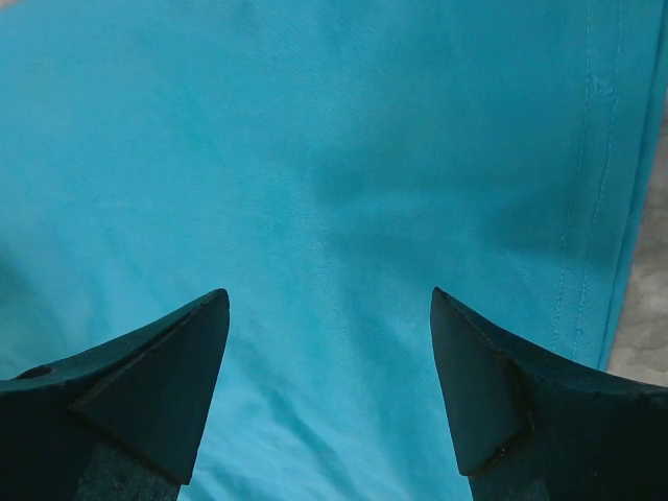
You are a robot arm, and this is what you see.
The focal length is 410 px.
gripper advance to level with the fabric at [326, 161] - 0.06 meters
